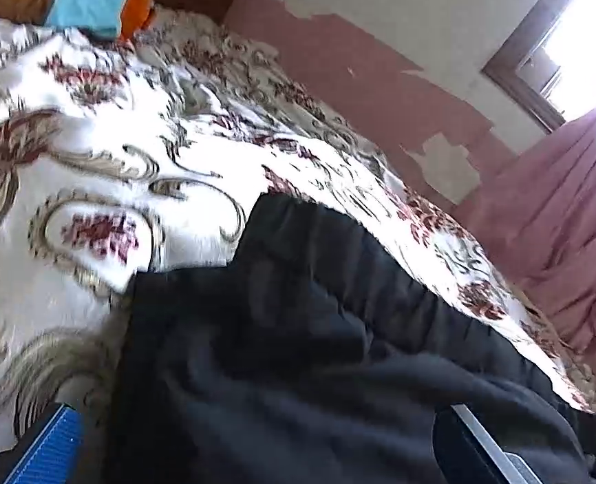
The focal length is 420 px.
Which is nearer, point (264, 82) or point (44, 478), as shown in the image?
point (44, 478)

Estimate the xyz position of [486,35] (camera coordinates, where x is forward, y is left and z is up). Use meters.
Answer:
(1.151, -0.610, 0.666)

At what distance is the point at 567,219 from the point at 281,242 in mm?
1246

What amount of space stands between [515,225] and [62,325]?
1.28m

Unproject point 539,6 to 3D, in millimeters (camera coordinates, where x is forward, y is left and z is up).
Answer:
(1065, -793, 778)

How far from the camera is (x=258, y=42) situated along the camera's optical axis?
139.8 cm

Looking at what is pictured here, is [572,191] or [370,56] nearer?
[572,191]

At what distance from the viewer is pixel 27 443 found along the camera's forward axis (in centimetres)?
7.3

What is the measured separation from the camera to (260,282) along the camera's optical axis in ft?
0.52

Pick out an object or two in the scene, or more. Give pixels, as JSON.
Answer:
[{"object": "large black garment", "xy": [320, 370]}]

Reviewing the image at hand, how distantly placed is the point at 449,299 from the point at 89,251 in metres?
0.51

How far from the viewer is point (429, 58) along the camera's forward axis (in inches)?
48.46

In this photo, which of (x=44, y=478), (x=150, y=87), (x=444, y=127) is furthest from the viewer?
(x=444, y=127)

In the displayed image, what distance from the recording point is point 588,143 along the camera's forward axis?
105.2cm

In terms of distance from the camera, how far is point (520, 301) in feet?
3.56

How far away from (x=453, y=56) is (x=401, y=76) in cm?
18.8

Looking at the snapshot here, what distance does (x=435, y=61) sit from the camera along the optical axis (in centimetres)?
122.6

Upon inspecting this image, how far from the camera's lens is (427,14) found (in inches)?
47.33
